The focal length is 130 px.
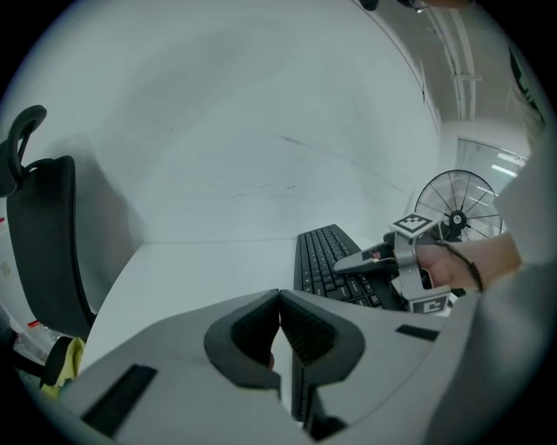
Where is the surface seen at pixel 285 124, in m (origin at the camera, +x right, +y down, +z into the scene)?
(0.022, -0.263, 0.301)

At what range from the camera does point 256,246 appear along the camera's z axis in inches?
15.19

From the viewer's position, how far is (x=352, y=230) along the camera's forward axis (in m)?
0.58

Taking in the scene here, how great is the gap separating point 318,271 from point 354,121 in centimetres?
52.1

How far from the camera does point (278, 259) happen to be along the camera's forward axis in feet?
1.16

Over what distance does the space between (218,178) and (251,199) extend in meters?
0.10

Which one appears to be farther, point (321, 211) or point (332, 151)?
point (321, 211)

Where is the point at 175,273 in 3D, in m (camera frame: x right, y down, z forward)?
(-0.231, 0.114, 0.243)

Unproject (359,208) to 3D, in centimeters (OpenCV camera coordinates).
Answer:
(37.5, -6.9, 54.1)

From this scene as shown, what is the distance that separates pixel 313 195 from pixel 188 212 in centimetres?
37.7

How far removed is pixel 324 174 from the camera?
1.331 ft

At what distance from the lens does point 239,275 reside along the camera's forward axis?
0.28 m

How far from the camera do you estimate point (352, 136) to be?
38.6 centimetres

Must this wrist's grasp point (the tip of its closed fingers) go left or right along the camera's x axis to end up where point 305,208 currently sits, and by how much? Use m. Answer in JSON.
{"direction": "right", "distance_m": 0.087}

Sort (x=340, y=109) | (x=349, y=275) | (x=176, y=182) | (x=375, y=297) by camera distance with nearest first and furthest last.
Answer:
(x=375, y=297), (x=349, y=275), (x=176, y=182), (x=340, y=109)

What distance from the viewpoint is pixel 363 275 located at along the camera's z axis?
7.77 inches

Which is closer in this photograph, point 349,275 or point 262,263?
point 349,275

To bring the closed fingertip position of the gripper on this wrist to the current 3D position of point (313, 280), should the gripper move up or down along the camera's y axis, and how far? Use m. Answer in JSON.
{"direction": "down", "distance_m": 0.057}

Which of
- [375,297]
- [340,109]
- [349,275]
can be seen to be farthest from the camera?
[340,109]

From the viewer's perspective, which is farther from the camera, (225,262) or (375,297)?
(225,262)

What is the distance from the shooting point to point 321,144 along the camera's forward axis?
36.0 centimetres

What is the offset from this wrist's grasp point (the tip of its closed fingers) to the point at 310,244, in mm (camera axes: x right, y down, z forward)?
(85, 8, 254)

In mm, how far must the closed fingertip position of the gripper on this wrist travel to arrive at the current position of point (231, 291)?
189

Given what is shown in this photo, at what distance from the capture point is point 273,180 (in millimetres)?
354

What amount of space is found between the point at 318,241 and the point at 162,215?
0.43 m

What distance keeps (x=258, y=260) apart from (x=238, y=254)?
0.06 metres

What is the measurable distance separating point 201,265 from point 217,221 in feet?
0.41
